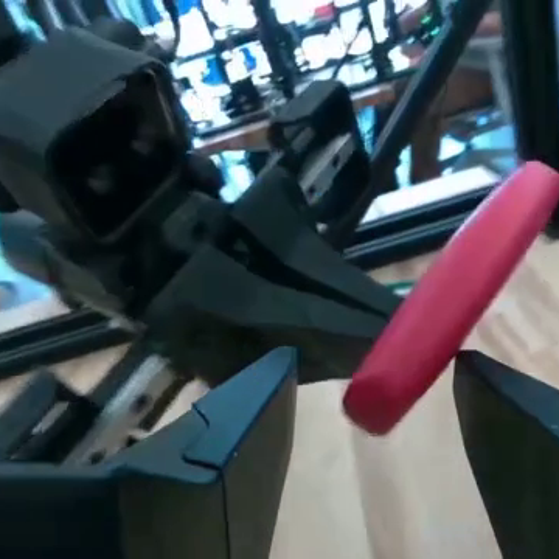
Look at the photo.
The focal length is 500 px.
need width of the red handle
=> 0.5 in.
If you measured the red handle with a tape, what would you get along its longest side?
=> 2.6 in.
